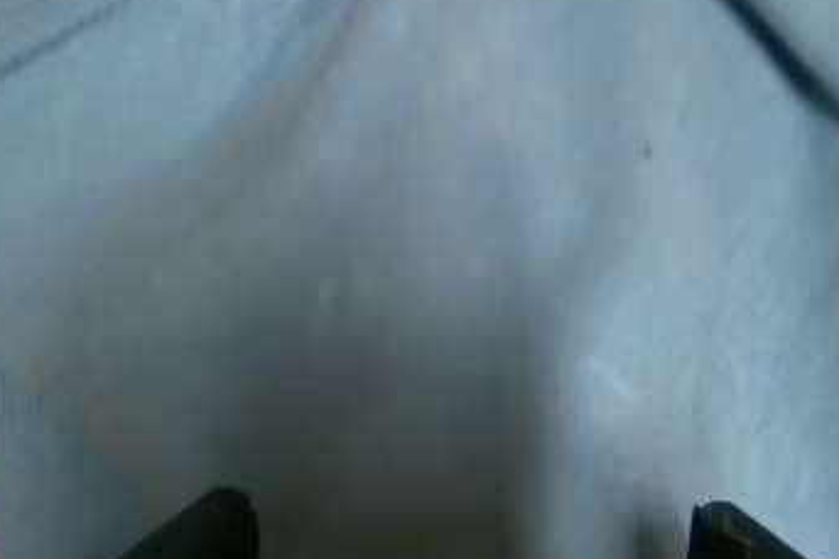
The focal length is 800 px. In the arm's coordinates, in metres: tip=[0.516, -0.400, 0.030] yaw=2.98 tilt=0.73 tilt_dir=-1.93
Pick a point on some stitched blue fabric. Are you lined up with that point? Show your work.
Stitched blue fabric: pixel (501, 177)
Where the gripper would land if lowered vertically: (439, 515)
Offset right in the image ≈ 0.009 m
Offset up in the image ≈ 0.055 m
Image right, in the arm's axes = (cos(yaw), sin(yaw)) = (cos(2.98), sin(2.98)) = (-0.987, 0.161)
Image up, in the arm's axes = (-sin(yaw), cos(yaw)) = (-0.161, -0.987)
Move = offset right × image right + offset up × image up = 0.009 × (-0.987, 0.161) + 0.055 × (-0.161, -0.987) = (-0.018, -0.053) m
Target = tip + move = (0.516, -0.400) + (-0.018, -0.053) = (0.498, -0.453) m
Distance to move = √((-0.018)² + (-0.053)²) = 0.056 m
Lined up (within 0.02 m)? 0.056 ≥ 0.02, so no
